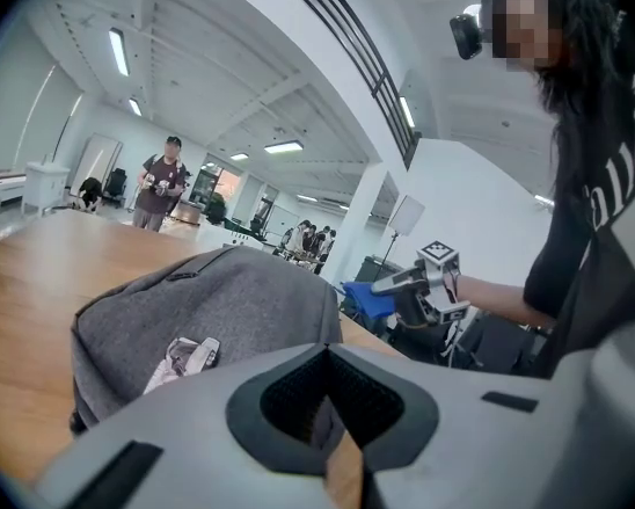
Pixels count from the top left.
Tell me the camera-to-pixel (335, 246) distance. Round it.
approx. 8 feet

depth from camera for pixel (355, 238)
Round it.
approx. 8 feet

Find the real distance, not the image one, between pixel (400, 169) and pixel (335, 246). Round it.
approx. 6 feet

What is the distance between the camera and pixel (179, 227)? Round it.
approx. 14 feet

